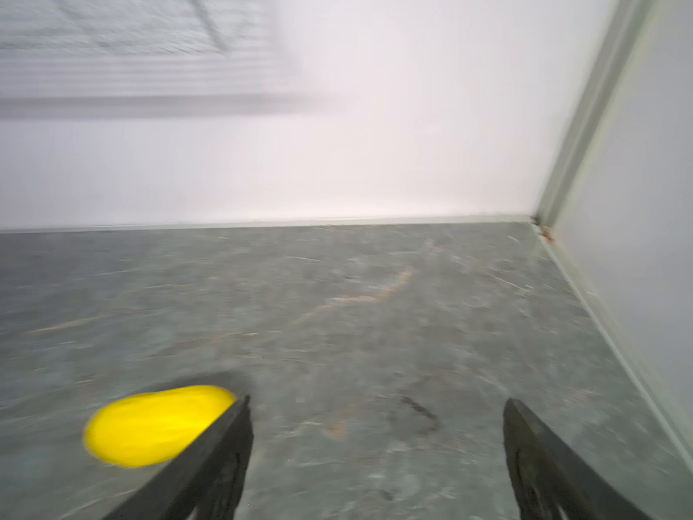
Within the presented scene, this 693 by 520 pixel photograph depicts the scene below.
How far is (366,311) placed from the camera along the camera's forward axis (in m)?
0.37

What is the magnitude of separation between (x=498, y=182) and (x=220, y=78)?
0.45m

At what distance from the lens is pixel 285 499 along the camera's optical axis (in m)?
0.25

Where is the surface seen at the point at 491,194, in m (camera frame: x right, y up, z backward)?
(0.261, 0.110, -0.493)

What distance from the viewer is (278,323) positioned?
1.235 feet

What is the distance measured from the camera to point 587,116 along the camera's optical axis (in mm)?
384

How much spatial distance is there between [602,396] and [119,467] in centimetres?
45.8

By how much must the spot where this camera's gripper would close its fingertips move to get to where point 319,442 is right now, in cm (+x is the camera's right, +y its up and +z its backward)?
(-3.2, -10.9, -18.2)

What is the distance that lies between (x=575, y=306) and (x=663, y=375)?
0.11m

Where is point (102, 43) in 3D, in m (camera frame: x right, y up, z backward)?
(-0.310, 0.259, -0.400)

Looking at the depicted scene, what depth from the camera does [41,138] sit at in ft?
1.58

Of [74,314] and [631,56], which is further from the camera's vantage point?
[74,314]

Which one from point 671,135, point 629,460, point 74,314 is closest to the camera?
point 629,460

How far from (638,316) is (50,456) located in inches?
25.29

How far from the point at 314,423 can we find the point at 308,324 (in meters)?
0.11

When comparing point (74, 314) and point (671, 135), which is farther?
point (74, 314)

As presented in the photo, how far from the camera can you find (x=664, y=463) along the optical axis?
0.23 meters

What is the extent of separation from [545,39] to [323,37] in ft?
0.97

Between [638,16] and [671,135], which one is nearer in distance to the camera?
[671,135]

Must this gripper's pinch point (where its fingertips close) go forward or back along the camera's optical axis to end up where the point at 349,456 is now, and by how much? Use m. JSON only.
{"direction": "forward", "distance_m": 0.171}

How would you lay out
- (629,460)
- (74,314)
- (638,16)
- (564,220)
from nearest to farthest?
(629,460) → (638,16) → (74,314) → (564,220)

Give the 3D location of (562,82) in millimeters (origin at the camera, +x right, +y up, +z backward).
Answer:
(313, 240, -384)

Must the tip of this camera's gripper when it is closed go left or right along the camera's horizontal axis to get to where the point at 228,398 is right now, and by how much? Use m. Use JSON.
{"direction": "left", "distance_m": 0.114}

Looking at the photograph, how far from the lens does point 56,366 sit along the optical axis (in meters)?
0.37

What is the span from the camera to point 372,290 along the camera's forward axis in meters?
0.40

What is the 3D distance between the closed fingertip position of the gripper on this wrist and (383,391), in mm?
223

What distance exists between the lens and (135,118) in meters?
0.45
